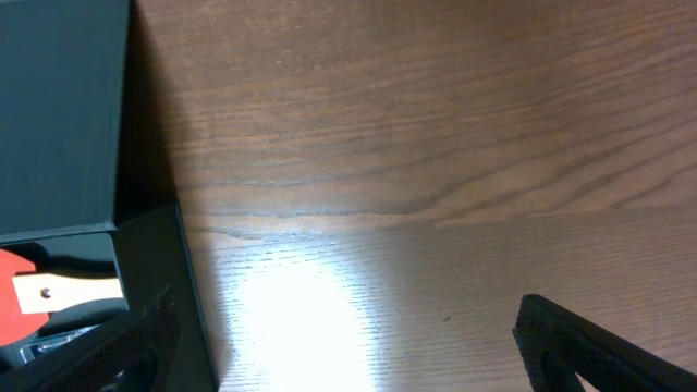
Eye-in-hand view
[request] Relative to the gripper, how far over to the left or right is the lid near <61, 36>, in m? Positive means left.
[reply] 0.206
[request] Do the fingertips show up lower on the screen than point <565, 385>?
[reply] no
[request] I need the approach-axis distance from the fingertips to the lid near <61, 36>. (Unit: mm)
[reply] 204
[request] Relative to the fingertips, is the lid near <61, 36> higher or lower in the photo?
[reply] higher
